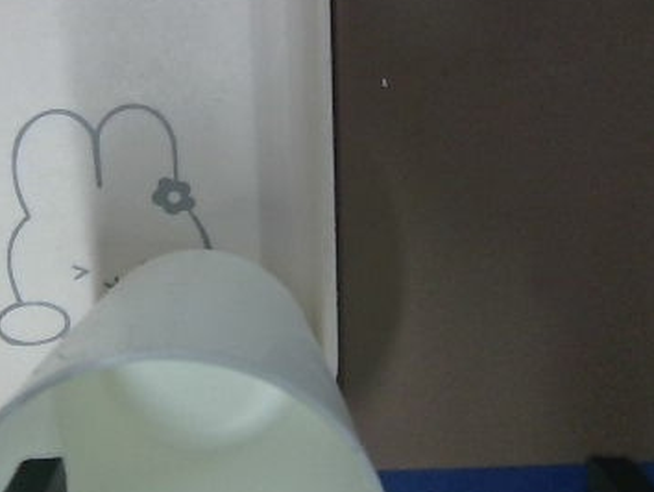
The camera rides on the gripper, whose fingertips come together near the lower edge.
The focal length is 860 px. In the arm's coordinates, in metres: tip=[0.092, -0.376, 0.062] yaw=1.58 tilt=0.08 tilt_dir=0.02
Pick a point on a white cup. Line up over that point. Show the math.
White cup: pixel (191, 405)
Going straight down, the gripper lands at: (333, 475)
Error right in the picture ≈ -0.034 m
Error up in the picture ≈ -0.019 m, ignoring height (the point only appears above the landing spot because of the viewpoint)
Picture right, in the arm's axes = (cos(yaw), sin(yaw)) = (cos(1.58), sin(1.58)) = (-0.009, 1.000)
Picture up, in the arm's axes = (-sin(yaw), cos(yaw)) = (-1.000, -0.009)
Move = error right × picture right + error up × picture up = -0.034 × (-0.009, 1.000) + (-0.019) × (-1.000, -0.009) = (0.019, -0.034) m
Goal = tip + move = (0.092, -0.376) + (0.019, -0.034) = (0.111, -0.410) m
Distance to move = √(0.019² + (-0.034)²) = 0.039 m
Lined up to begin with (within 0.02 m)? 0.039 ≥ 0.02, so no
